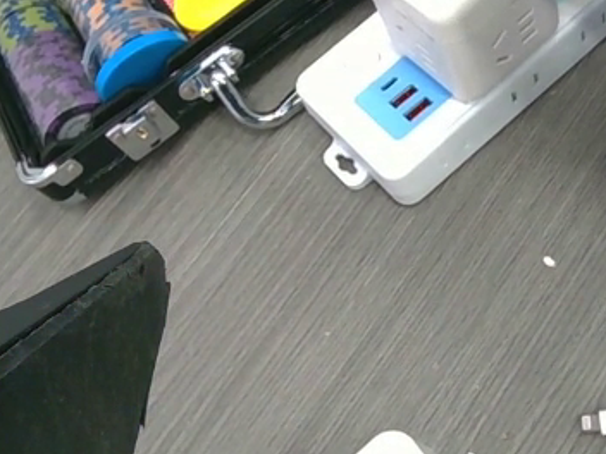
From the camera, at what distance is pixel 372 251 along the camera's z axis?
12.76 inches

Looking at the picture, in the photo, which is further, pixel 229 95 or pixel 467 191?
pixel 229 95

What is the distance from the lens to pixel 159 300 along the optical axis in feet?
0.496

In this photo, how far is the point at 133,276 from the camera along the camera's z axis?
13.6cm

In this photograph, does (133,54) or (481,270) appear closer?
(481,270)

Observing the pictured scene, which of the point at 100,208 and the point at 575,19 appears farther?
the point at 100,208

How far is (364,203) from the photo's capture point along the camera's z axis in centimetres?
33.6

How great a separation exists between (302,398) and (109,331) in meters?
0.193

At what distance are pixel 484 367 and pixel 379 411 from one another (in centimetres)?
4.5

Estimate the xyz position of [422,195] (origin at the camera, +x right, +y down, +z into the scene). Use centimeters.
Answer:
(5.2, -1.4, 31.9)

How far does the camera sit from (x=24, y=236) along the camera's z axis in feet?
1.343

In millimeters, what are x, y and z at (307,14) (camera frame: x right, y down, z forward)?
(3, -108, 373)

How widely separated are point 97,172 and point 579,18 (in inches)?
9.43

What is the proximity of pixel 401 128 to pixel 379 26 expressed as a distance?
0.059 meters

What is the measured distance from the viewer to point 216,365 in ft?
1.087

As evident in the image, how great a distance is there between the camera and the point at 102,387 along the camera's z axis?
0.404 feet

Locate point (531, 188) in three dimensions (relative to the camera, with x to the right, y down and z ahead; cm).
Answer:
(9.7, -1.6, 30.7)

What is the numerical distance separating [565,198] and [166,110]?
0.195m

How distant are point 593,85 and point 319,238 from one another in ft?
0.461

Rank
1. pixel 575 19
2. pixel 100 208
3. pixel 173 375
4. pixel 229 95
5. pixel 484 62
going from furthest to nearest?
pixel 100 208 → pixel 229 95 → pixel 173 375 → pixel 575 19 → pixel 484 62

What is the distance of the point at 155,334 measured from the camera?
0.150 m

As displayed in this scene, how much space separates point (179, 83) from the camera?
0.363 meters

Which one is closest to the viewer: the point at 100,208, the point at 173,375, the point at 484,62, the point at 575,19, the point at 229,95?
the point at 484,62
